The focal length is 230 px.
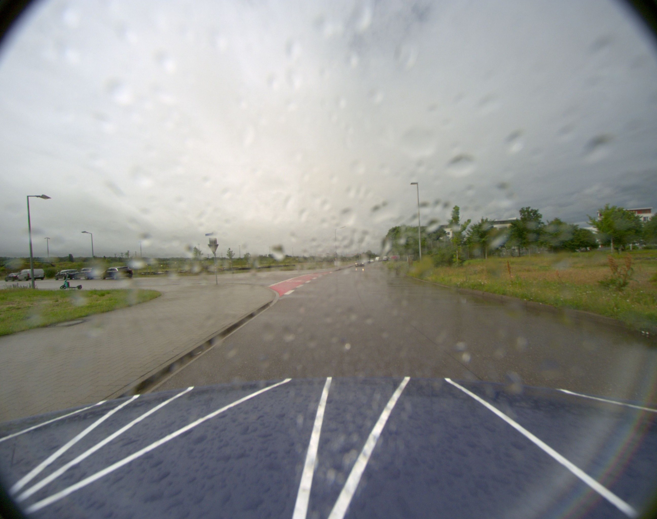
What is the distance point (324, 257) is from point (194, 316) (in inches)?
1887

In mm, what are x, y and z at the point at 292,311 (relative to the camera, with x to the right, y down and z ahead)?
(-1257, 1672, 7810)

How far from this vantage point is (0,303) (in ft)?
38.0

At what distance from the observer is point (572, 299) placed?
20.9 ft

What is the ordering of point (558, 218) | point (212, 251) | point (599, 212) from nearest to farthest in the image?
point (212, 251) → point (599, 212) → point (558, 218)

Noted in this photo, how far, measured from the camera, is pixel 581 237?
64365 millimetres

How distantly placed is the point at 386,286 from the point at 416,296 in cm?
380

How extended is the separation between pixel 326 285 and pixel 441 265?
12267 millimetres

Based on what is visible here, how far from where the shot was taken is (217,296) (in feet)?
36.9

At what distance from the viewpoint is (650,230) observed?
44.5 meters

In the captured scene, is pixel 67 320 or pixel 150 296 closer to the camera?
pixel 67 320

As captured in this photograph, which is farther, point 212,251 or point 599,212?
point 599,212

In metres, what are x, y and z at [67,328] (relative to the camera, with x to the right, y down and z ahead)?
(-6.76, 1.70, 5.95)

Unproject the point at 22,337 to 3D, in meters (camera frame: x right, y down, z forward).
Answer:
(-6.99, 1.71, 5.24)

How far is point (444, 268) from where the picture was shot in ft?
64.6

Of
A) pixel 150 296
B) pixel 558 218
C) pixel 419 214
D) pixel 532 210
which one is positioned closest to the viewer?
pixel 150 296

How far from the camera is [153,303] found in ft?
31.0

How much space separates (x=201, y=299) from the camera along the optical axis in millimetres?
10166

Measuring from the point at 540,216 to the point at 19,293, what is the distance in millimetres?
61238

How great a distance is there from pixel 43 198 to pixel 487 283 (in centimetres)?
3140

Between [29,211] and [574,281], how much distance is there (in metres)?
33.8

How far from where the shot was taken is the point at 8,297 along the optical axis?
13.8 meters
